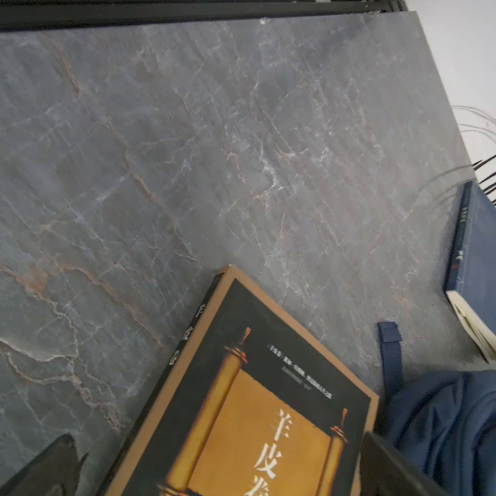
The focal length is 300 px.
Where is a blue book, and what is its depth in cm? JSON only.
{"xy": [492, 262], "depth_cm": 37.4}
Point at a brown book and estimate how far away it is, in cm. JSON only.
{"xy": [236, 465], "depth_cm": 15.6}
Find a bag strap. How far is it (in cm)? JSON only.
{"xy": [390, 335], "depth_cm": 26.1}
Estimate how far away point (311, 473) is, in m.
0.18
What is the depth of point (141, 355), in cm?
15.3
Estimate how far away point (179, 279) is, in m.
0.17
